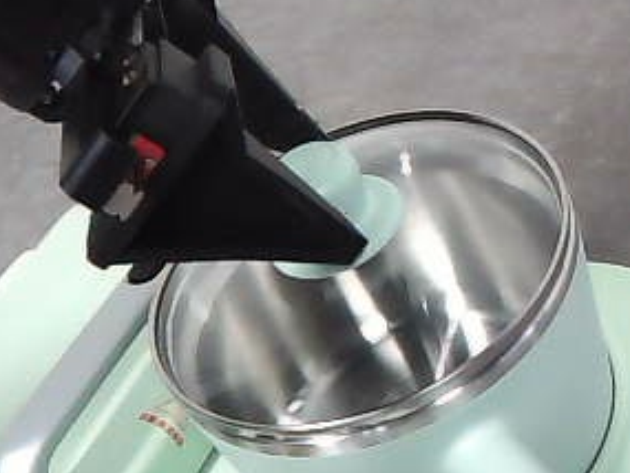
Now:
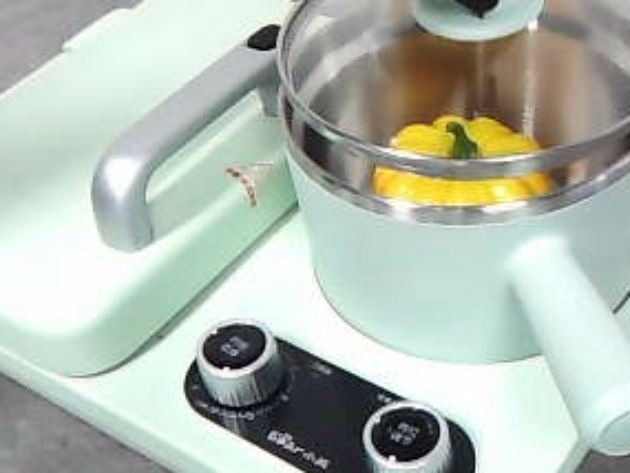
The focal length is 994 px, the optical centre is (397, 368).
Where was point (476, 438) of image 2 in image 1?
out of view
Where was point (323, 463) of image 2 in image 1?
out of view
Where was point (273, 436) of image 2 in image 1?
out of view
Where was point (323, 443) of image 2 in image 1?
out of view
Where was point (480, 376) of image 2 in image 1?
out of view
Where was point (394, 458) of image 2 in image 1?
out of view
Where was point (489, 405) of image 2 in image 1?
out of view
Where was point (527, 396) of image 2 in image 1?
out of view
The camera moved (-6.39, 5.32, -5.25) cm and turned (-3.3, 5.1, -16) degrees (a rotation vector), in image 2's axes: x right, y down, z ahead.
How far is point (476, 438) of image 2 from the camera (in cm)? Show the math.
Match in image 1: out of view, so can't triangulate
Depth ≈ 39.4 cm
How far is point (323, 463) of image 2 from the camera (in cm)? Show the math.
Match in image 1: out of view, so can't triangulate
Depth ≈ 39.1 cm
